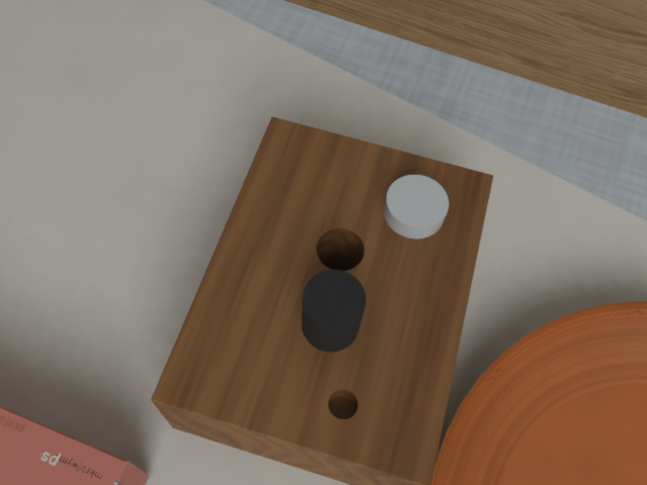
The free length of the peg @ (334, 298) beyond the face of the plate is 2.8 cm.
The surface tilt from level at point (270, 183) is 0 degrees.
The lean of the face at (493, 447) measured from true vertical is 64 degrees.
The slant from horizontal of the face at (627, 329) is 36 degrees.
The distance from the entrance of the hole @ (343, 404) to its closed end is 1.1 cm.
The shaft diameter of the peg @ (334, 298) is 2.4 cm.
